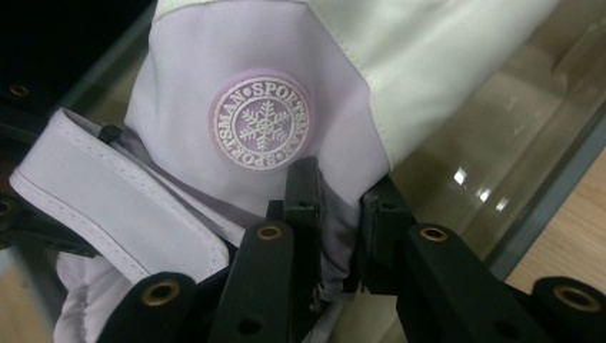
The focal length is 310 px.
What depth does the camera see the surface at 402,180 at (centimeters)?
17.8 cm.
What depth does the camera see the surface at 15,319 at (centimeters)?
21.6 cm.
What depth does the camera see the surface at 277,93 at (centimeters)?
8.4 cm.
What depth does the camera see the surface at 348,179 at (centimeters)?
8.7 cm.
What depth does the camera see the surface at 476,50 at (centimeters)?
7.9 cm.
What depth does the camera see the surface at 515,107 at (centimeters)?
17.4 cm.
